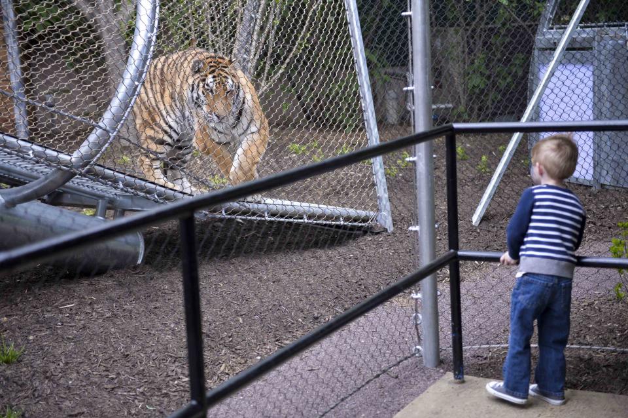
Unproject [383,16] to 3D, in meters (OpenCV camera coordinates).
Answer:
(0.75, -2.07, 7.35)

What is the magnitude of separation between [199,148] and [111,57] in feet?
3.97

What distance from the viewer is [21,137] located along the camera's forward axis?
4.13 m

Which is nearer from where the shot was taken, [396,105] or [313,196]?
[313,196]

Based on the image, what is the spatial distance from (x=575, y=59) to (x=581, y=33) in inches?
11.4

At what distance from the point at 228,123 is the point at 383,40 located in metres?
2.60

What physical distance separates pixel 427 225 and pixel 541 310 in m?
0.78

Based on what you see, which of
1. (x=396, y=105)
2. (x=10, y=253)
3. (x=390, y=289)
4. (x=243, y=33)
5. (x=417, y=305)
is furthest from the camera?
(x=396, y=105)

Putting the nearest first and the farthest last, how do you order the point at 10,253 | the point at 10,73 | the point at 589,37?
the point at 10,253, the point at 10,73, the point at 589,37

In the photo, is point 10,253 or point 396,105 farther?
point 396,105

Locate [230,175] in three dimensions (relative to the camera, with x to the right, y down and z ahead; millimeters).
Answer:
(-693, -280, 5680)

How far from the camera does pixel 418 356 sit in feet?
11.6

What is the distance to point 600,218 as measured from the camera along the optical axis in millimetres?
6047

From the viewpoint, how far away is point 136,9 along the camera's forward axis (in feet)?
14.2

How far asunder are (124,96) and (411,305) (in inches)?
88.8

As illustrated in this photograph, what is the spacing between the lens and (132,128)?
268 inches

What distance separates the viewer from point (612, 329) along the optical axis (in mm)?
3756

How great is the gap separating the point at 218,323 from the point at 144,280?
80 centimetres

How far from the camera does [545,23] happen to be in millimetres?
6992

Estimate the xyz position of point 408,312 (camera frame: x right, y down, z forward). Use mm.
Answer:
(606, 660, 4379)

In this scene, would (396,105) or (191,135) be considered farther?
(396,105)

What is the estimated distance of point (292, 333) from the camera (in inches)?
164

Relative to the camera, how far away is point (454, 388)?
3062 mm
